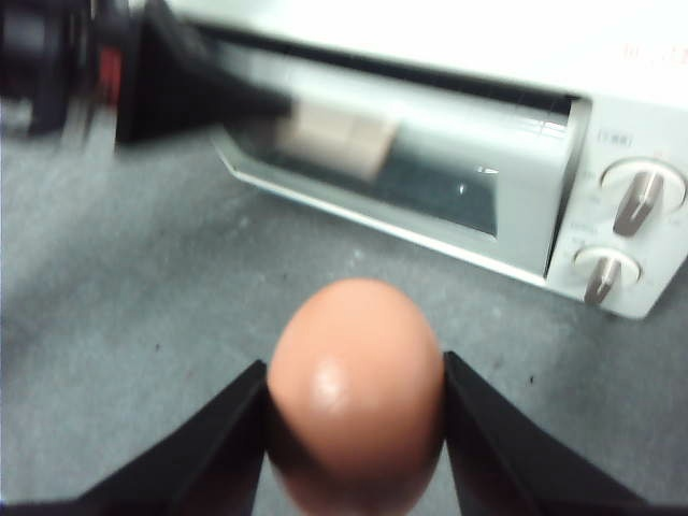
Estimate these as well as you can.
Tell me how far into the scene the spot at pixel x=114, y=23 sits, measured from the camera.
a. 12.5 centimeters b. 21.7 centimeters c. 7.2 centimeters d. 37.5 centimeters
b
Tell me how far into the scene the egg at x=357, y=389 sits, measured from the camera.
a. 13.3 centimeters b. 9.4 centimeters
b
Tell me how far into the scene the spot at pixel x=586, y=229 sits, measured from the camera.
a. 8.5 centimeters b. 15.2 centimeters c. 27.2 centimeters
c
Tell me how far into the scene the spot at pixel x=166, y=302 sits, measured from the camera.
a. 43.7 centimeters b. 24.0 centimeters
a
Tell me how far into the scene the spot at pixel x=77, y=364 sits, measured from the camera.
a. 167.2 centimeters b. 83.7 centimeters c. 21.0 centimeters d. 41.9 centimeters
d
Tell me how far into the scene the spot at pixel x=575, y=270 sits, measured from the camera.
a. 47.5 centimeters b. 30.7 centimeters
b
